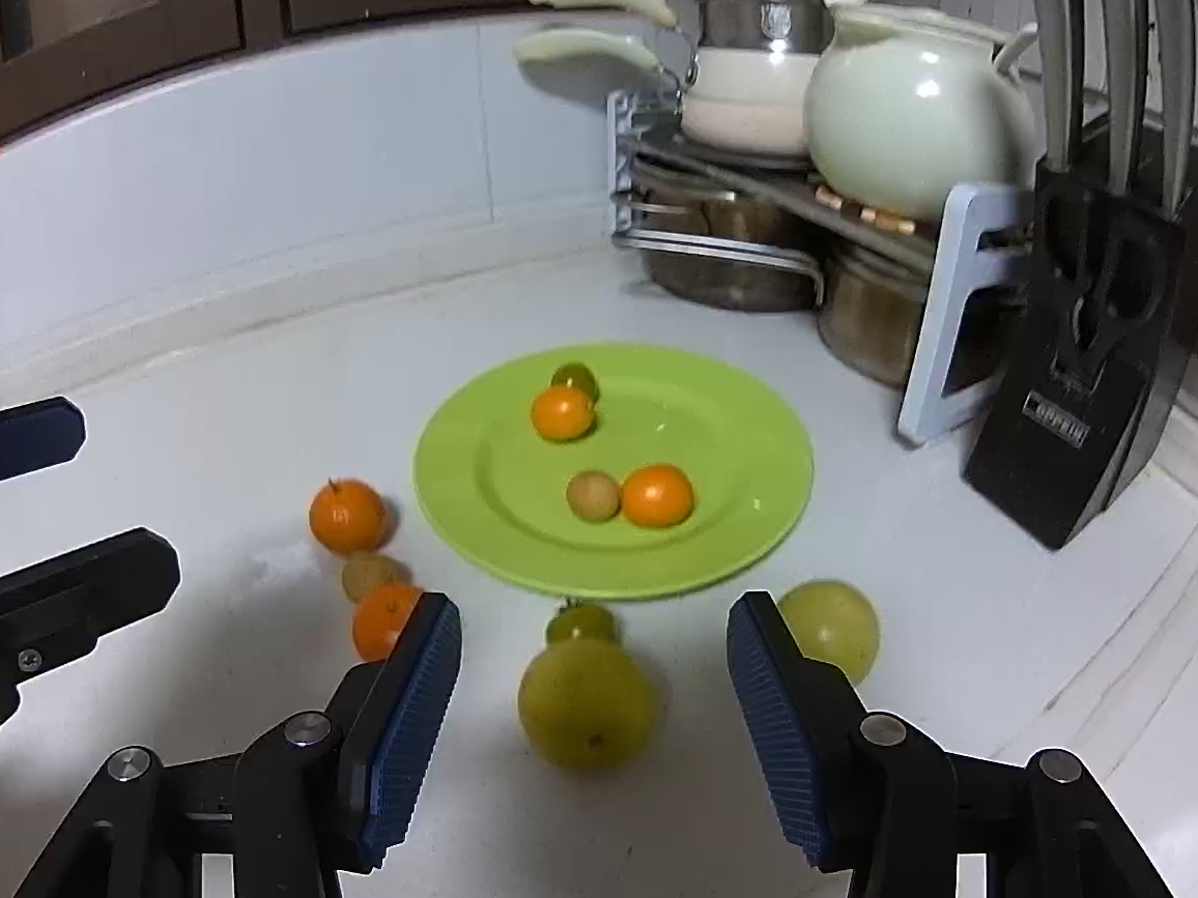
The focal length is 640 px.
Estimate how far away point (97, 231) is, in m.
0.434
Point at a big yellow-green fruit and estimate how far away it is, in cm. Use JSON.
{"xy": [587, 696], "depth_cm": 20.1}
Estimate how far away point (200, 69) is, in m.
0.445
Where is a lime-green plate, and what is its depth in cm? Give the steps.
Pixel: (489, 481)
Opposite edges: (415, 471), (811, 471)
Span in pixels = 811 - 415 = 396 px
True span ~ 21.3 cm
Distance = focal length * true span / span in pixels = 640 * 21.3 / 396 = 34.4 cm
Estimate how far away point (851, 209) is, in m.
0.358
